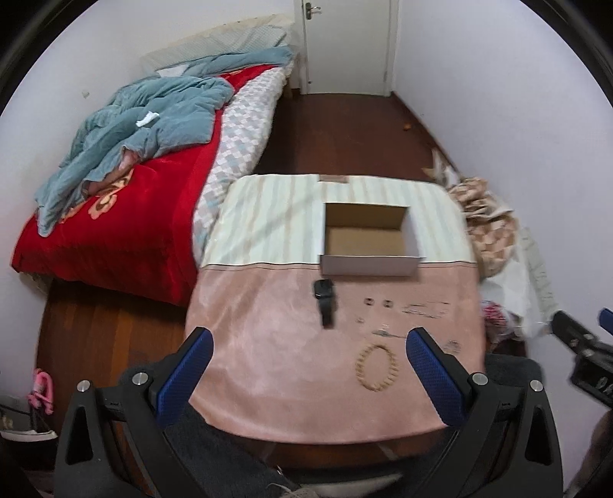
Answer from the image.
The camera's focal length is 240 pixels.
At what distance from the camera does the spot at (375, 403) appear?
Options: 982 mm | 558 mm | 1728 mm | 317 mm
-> 317 mm
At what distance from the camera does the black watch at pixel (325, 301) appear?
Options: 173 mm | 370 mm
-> 370 mm
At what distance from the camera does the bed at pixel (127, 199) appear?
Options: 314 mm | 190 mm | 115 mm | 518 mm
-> 518 mm
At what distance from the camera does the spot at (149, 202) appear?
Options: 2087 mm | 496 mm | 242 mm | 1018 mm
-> 496 mm
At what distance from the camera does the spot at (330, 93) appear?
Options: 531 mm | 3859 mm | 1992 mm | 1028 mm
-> 1992 mm
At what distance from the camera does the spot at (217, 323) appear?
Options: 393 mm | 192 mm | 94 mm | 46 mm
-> 393 mm
